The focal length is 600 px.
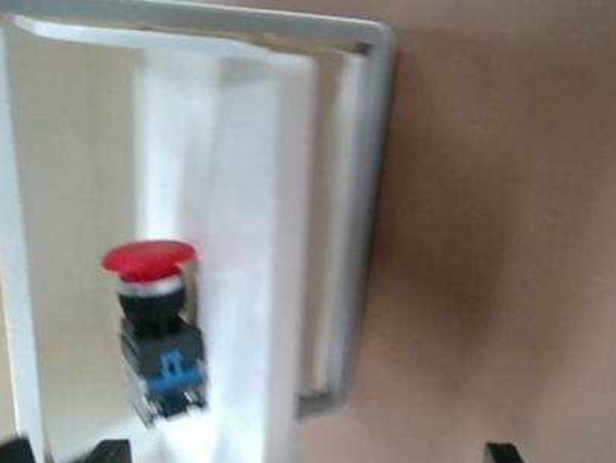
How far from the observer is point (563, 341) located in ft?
0.899

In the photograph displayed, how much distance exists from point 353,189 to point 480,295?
0.116m

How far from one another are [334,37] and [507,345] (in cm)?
20.0

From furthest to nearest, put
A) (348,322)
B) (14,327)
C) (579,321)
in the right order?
(348,322)
(14,327)
(579,321)

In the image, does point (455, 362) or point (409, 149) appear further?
point (409, 149)

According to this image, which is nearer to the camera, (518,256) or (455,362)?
(518,256)

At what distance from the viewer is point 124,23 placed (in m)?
0.297

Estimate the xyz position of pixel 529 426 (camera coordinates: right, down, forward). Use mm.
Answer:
(114, 101, 296)

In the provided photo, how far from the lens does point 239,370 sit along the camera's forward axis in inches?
10.63

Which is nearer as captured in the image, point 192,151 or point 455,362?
point 192,151

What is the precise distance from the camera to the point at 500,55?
299mm

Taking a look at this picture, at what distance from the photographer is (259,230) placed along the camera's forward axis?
0.776 ft

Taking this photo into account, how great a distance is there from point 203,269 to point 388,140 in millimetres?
158

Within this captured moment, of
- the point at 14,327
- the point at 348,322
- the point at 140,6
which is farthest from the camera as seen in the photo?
the point at 348,322

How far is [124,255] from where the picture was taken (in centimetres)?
28.1

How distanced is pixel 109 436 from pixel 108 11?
0.939ft

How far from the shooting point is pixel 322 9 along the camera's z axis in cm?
44.9

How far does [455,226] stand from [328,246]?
0.106m

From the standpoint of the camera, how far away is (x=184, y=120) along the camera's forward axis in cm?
30.3

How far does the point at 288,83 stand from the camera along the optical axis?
0.211m

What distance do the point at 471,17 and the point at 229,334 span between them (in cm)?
20.7

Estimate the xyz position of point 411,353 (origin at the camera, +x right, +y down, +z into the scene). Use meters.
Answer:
(0.067, 0.079, 0.380)

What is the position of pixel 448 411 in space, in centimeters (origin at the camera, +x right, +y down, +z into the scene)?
(8.5, 10.9, 35.3)
